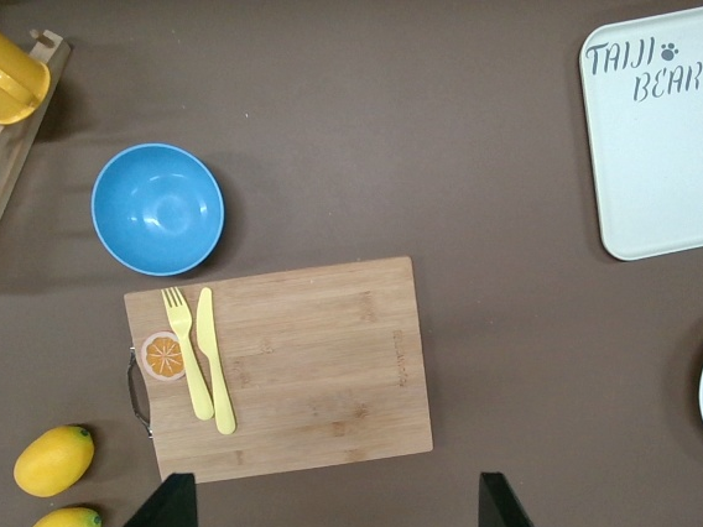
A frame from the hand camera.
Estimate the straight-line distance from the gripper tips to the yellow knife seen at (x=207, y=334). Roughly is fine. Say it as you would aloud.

four hundred twenty-four millimetres

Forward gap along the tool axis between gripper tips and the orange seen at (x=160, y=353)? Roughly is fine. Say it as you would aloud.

three hundred eighty-four millimetres

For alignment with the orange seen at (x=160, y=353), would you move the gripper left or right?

left

